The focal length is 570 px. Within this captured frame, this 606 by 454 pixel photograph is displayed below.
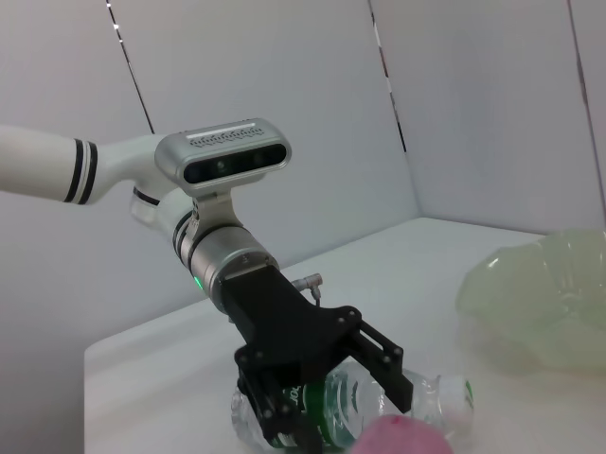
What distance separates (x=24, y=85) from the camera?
778 mm

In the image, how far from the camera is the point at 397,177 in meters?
1.007

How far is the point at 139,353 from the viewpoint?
74.2 centimetres

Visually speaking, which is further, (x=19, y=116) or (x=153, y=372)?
(x=19, y=116)

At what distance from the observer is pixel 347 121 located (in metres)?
0.960

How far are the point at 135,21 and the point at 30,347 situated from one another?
487 mm

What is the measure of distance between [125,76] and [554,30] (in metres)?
0.561

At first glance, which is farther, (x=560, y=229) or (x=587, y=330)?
(x=560, y=229)

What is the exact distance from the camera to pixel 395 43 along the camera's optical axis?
0.916 meters

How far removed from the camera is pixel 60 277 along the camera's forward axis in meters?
0.827

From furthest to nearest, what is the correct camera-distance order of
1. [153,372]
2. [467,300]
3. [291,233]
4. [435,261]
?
[291,233] → [435,261] → [153,372] → [467,300]

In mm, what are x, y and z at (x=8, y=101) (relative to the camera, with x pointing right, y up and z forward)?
(-403, 170, 775)

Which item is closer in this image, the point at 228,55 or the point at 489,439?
the point at 489,439

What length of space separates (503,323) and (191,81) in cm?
57.8

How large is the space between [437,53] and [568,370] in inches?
20.90

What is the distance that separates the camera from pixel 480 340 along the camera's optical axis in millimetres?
528

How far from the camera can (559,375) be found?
44.1cm

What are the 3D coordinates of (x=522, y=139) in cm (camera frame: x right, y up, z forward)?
(27.4, 11.5, 74.3)

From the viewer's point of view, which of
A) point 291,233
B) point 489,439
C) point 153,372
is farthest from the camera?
point 291,233

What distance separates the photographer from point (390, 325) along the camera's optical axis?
611 millimetres

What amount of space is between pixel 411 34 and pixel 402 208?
297 mm

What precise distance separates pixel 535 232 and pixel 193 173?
554 millimetres

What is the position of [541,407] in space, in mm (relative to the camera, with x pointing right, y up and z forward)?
(164, -127, 409)
